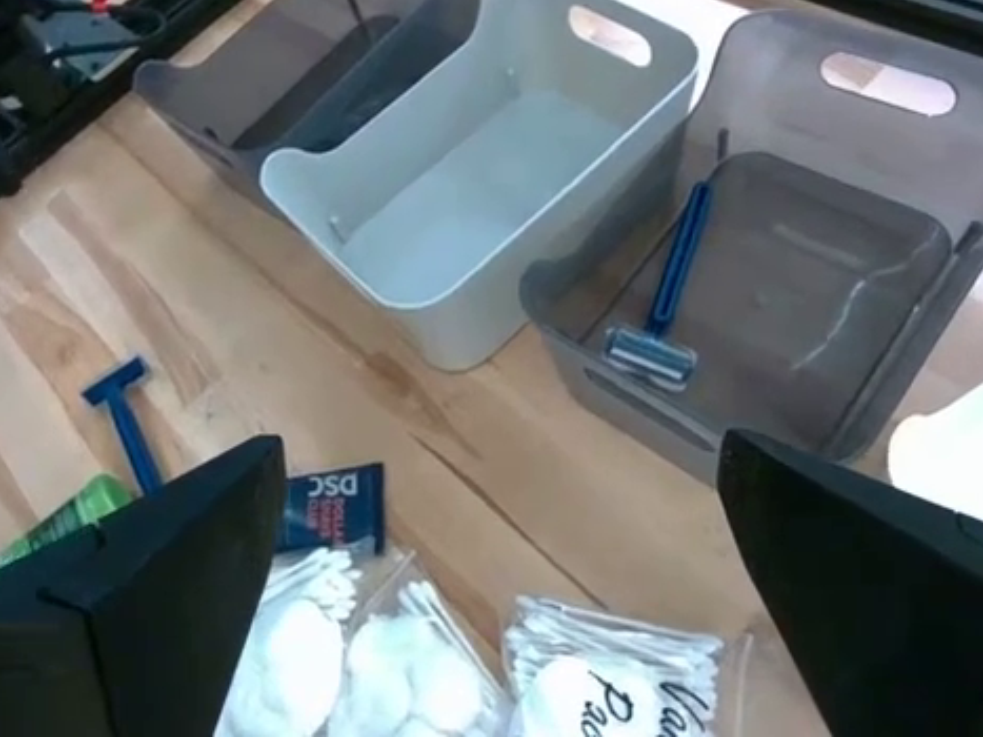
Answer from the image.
Input: Would it be wrong to say the gripper is to the left of the navy packet at pixel column 333, row 502 in the wrist camera image?
1. yes
2. no
Output: 1
Input: Should a hand pushing the navy packet at pixel column 333, row 502 toward the gripper rest on its left side, camera's view?
1. yes
2. no
Output: 1
